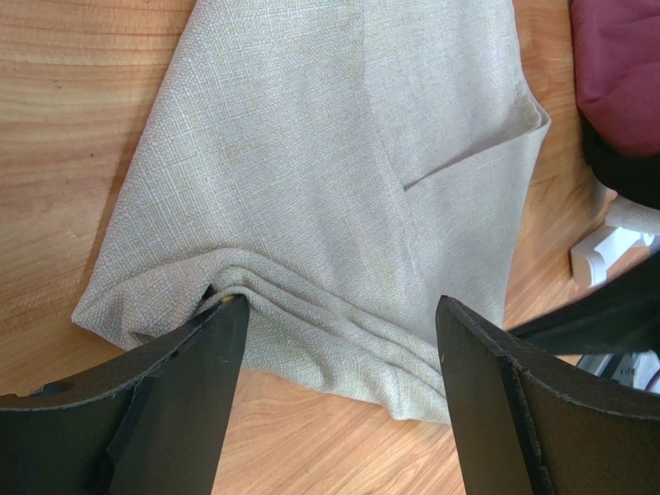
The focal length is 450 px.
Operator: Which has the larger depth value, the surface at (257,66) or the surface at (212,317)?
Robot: the surface at (257,66)
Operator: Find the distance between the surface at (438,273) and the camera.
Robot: roughly 241 mm
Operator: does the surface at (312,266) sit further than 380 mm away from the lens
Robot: nope
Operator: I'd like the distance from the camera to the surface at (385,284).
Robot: roughly 207 mm
